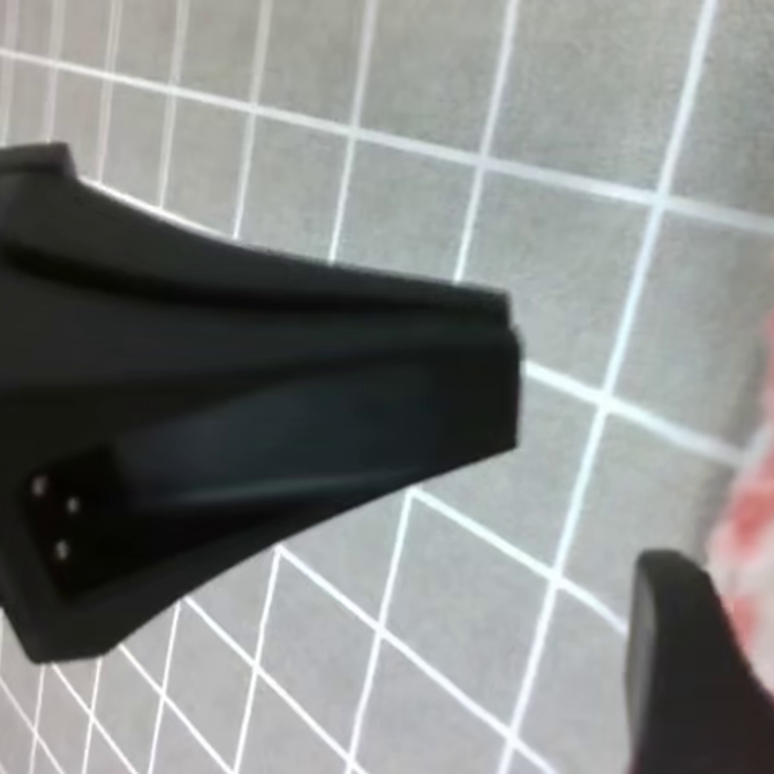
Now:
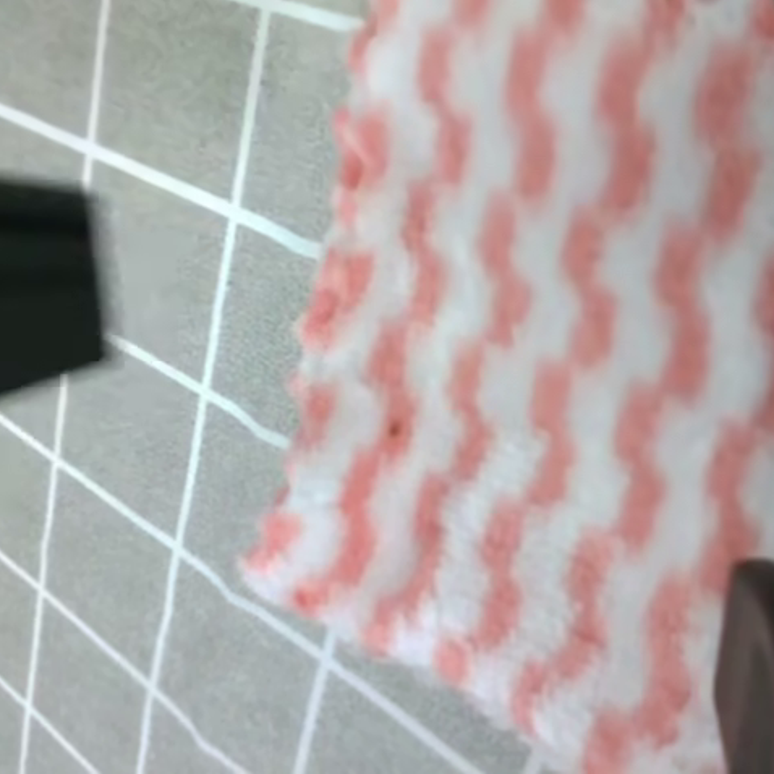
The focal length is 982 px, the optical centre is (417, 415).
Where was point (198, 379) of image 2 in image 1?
[549, 563]
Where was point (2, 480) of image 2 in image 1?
[305, 641]
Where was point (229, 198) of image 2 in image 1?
[611, 385]
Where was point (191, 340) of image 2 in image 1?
[547, 524]
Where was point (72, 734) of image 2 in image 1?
out of view
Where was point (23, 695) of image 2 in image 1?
out of view
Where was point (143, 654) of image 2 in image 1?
out of view
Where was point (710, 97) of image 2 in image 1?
out of view
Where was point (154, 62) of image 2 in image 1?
[538, 251]
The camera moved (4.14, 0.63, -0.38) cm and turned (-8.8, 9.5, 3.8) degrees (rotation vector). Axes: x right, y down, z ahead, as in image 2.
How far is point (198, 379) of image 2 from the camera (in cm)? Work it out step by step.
Same point in image 1: (549, 563)
Lens distortion: small
Corrected for the turn = (549, 563) rotated by (8.8, -9.5, -3.8) degrees = (389, 407)
Parallax in x = 389 - 198 = 191 px
Pixels from centre = 389 - 417 = -28 px
Depth = (focal length * move right - pixels from centre * move ahead) / parallax = (982 * 4.14 - (-28) * (-0.38)) / 191 = (4065.48 - 10.64) / 191 = 4054.84 / 191 = 21.2 cm
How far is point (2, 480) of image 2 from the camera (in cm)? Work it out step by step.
Same point in image 1: (305, 641)
Lens distortion: small
Corrected for the turn = (305, 641) rotated by (8.8, -9.5, -3.8) degrees = (151, 503)
Parallax in x = 151 - 2 = 149 px
Pixels from centre = 151 - 417 = -266 px
Depth = (focal length * move right - pixels from centre * move ahead) / parallax = (982 * 4.14 - (-266) * (-0.38)) / 149 = (4065.48 - 101.08) / 149 = 3964.4 / 149 = 26.6 cm
